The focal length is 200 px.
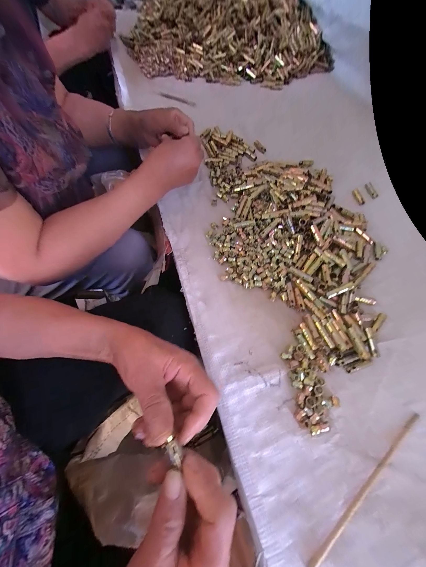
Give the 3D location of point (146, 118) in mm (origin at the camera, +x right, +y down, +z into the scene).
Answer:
(-139, -343, 413)

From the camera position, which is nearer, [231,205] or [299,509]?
[299,509]

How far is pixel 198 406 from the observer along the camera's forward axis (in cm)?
17.1

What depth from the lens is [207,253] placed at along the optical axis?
355 millimetres

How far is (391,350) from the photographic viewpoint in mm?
299

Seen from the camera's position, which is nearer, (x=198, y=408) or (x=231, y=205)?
(x=198, y=408)

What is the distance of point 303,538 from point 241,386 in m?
0.146

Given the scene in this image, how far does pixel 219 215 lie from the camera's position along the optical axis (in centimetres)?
39.4

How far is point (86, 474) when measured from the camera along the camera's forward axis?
336mm

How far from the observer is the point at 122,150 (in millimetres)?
473

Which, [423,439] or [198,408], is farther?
[423,439]

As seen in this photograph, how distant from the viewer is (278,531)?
0.662ft

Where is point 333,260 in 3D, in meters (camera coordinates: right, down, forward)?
(0.209, -0.040, 0.343)

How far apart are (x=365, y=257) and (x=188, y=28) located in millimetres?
1229

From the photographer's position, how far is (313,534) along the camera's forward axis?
0.658 ft

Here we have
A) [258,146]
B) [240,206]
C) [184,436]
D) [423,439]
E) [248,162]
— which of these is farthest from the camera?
[258,146]

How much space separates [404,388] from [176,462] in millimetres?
311

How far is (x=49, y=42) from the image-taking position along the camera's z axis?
42.6cm

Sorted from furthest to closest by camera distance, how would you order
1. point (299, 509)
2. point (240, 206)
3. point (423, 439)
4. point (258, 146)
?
point (258, 146) > point (240, 206) > point (423, 439) > point (299, 509)

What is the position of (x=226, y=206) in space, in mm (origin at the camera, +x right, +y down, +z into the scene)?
(27, -158, 407)

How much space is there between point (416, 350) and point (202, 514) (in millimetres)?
354

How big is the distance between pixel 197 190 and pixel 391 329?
16.93 inches

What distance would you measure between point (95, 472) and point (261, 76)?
114.3 cm
